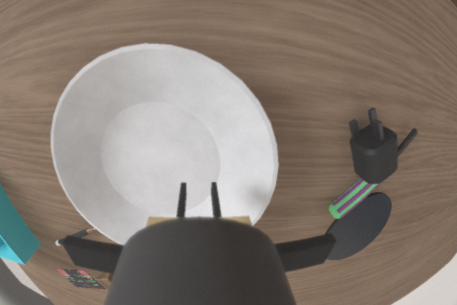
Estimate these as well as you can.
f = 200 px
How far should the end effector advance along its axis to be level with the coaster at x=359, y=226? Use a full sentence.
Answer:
The forward distance from the fingertips along the gripper's axis to the coaster at x=359, y=226 is 1.6 centimetres.
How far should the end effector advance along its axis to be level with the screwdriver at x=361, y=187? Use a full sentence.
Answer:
The forward distance from the fingertips along the gripper's axis to the screwdriver at x=361, y=187 is 0.8 centimetres.
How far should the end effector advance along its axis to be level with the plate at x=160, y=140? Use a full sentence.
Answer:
The forward distance from the fingertips along the gripper's axis to the plate at x=160, y=140 is 2.8 centimetres.
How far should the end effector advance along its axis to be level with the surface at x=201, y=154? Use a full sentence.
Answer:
The forward distance from the fingertips along the gripper's axis to the surface at x=201, y=154 is 2.6 centimetres.
